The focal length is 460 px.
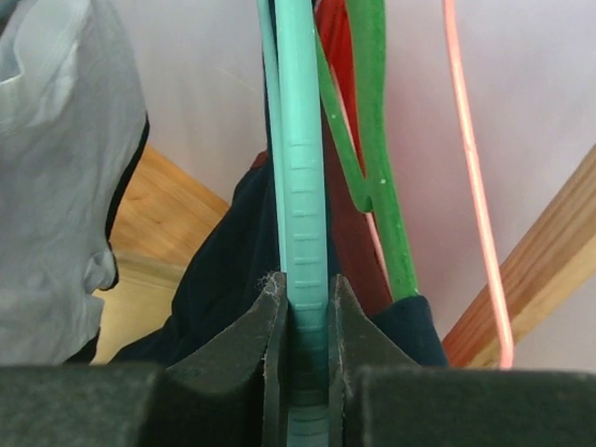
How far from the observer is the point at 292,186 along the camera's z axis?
113mm

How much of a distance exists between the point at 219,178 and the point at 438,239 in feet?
1.149

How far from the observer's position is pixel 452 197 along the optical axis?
0.426 metres

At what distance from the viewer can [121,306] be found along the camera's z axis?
23.14 inches

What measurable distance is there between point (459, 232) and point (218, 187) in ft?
1.283

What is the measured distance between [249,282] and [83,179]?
0.655 feet

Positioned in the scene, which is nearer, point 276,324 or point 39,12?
point 276,324

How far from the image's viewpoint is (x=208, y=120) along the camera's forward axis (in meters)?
0.621

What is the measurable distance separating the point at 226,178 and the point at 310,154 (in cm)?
57.6

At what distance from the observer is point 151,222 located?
680mm

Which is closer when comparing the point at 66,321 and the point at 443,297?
the point at 66,321

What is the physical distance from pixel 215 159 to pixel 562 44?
0.479m

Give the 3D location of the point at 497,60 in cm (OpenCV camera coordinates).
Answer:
(14.5, -11.9, 32.5)

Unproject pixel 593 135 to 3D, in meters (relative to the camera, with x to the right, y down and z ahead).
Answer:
(0.206, -0.062, 0.305)

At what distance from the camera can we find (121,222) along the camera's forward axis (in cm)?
67.6

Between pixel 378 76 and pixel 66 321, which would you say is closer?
pixel 378 76

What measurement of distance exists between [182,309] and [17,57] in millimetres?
323

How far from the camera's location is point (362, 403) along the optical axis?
32 mm

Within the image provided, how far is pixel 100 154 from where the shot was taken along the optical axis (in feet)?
1.140

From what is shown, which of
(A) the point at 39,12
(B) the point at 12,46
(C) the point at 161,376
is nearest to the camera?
(C) the point at 161,376

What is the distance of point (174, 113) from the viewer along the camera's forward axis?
66.9 cm

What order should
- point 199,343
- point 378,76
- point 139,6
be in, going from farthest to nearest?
point 139,6
point 199,343
point 378,76

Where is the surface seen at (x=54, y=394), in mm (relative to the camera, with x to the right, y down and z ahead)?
(-17, 12, 34)
